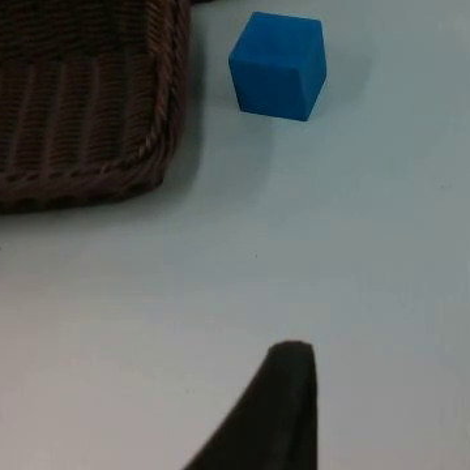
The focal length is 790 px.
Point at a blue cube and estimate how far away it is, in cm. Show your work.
Pixel: (278, 68)
Edges: (270, 115), (285, 16)
Span in the image = sqrt((285 - 270)**2 + (115 - 16)**2) = 100 px
Real span ~ 6.7 cm
Distance = focal length * real span / span in the image = 790 * 6.7 / 100 = 52.9 cm
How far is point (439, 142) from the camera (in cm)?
51.7
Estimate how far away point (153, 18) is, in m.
0.55
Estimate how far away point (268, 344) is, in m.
0.43
